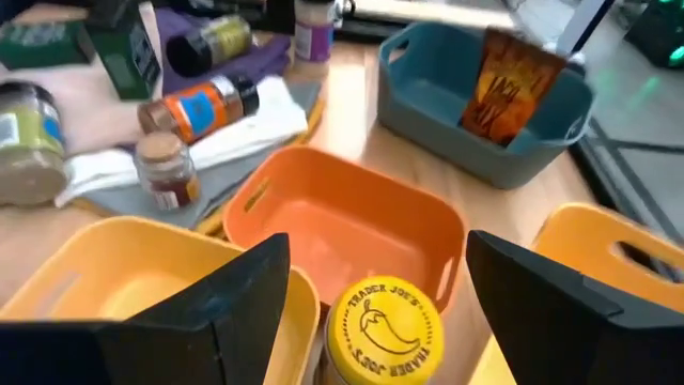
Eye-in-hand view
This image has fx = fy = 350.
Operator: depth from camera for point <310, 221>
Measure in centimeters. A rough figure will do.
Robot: The camera is 30 centimeters from point <310, 221>.
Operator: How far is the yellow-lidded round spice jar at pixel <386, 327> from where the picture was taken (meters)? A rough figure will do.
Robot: It's 0.15 meters away.
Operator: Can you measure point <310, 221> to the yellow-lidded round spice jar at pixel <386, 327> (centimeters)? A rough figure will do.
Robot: Around 16 centimeters.
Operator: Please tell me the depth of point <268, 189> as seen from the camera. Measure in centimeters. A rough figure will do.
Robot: Approximately 28 centimeters.
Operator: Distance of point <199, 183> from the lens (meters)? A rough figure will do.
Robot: Point <199, 183> sits about 0.30 meters away.
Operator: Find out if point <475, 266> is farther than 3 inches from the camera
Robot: yes
